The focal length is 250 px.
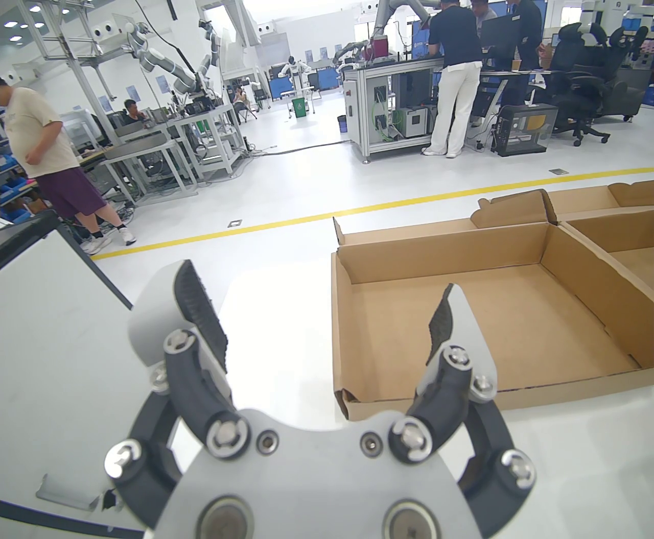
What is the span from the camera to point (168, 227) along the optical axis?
255.5 cm

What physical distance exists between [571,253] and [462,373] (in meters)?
0.370

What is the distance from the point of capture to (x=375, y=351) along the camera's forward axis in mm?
300

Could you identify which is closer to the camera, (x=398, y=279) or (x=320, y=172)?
(x=398, y=279)

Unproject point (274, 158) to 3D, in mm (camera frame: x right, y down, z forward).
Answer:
(-687, -1753, 3704)

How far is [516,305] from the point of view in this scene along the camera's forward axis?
0.311m

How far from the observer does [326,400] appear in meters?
0.274

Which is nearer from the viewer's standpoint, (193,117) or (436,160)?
(436,160)

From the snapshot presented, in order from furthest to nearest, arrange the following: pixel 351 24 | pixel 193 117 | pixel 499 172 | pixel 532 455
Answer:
pixel 351 24, pixel 193 117, pixel 499 172, pixel 532 455

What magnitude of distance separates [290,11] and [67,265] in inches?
253.67

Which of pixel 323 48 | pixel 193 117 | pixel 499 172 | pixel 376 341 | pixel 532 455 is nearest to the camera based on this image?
pixel 532 455

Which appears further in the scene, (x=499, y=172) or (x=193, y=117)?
(x=193, y=117)

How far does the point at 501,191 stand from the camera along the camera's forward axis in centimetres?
194.9

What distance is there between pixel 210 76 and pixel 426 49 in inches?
129.84

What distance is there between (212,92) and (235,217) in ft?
8.023

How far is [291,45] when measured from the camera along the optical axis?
4.794 m

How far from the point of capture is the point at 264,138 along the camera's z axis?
463.0 cm

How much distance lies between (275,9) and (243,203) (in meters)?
4.737

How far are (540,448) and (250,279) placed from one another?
44.0 centimetres

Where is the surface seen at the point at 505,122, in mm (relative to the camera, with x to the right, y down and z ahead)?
(1908, -1543, 2360)

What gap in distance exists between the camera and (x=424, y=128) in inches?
107.97

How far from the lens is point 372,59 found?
2.506 m

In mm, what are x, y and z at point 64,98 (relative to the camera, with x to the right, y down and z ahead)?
(-3765, -2579, 3188)
